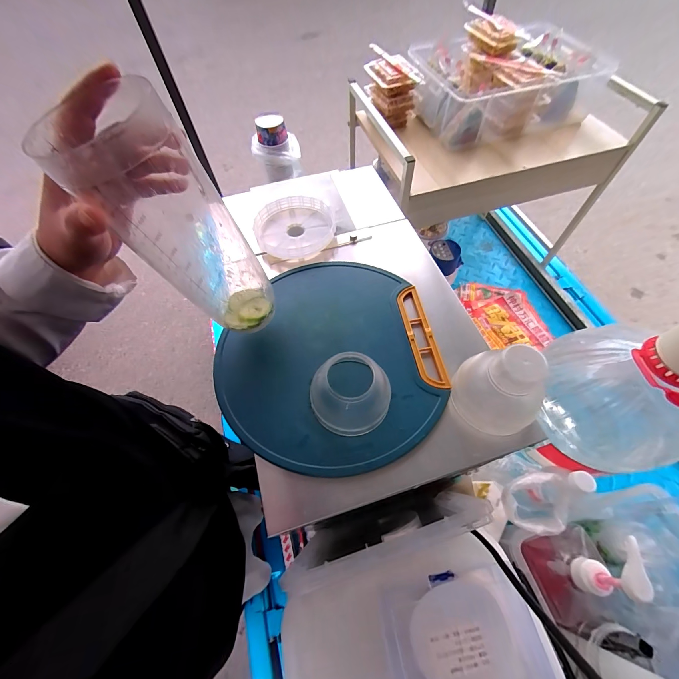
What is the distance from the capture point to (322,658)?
36.2 centimetres

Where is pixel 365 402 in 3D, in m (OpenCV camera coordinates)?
(0.025, 0.062, 0.304)

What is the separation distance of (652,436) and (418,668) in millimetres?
415

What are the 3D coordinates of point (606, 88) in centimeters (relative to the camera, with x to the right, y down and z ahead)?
(52.5, -49.4, 61.3)

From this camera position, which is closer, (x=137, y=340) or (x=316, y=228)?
(x=316, y=228)

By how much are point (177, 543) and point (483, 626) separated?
0.324 meters

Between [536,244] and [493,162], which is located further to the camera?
[536,244]

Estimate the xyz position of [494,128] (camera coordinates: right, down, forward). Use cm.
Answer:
(32.5, -44.2, 65.3)

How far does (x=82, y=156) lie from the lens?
17.4cm

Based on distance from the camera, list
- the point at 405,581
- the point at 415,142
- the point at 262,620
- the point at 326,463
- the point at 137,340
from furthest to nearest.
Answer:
1. the point at 137,340
2. the point at 415,142
3. the point at 262,620
4. the point at 405,581
5. the point at 326,463

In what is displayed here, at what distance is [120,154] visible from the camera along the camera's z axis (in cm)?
17.9

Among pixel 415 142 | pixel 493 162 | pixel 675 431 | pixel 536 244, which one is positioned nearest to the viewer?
pixel 675 431

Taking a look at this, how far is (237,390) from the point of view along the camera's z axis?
1.198ft

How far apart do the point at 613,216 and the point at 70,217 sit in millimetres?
2299

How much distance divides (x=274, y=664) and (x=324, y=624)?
0.937 ft

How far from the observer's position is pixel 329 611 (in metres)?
0.380

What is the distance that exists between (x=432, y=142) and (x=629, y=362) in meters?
0.569

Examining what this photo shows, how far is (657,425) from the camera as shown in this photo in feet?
1.357

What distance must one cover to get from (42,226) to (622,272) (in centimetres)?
207.8

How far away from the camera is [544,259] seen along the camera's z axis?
0.920 metres

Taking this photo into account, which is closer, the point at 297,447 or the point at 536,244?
the point at 297,447

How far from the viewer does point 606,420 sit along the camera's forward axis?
1.420ft

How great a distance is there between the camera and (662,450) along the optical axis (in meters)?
0.435
